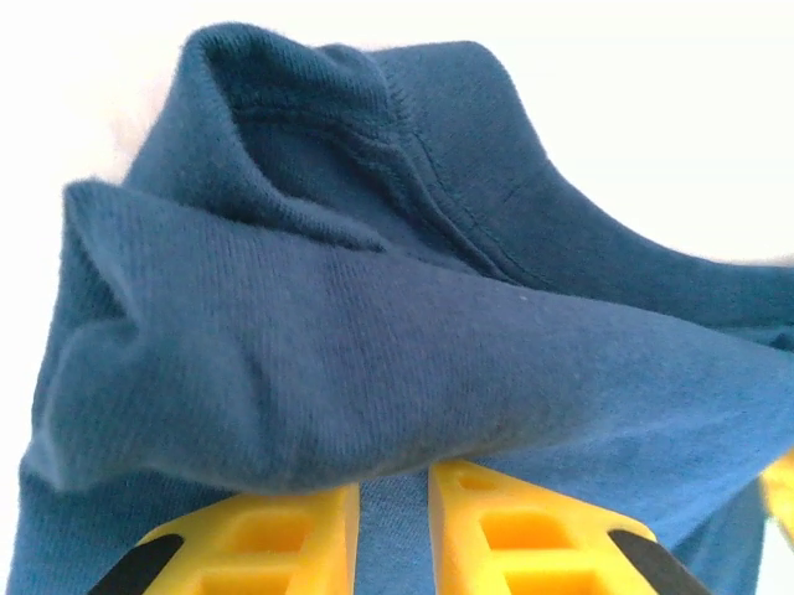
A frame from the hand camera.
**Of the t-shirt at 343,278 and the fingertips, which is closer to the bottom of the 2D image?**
the fingertips

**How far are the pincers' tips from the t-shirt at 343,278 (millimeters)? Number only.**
44

